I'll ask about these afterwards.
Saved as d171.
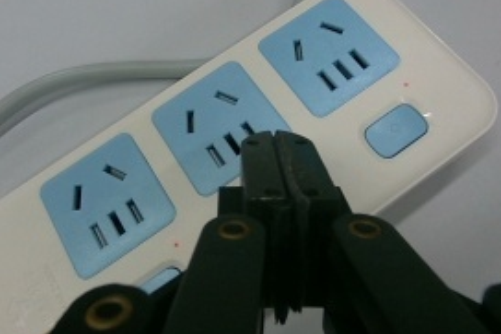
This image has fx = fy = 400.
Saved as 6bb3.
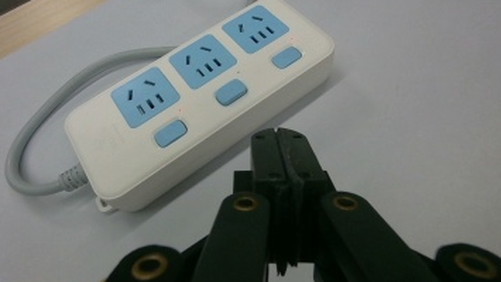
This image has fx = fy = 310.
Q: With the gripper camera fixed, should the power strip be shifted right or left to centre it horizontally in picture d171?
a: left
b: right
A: a
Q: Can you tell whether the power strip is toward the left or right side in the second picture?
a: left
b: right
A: a
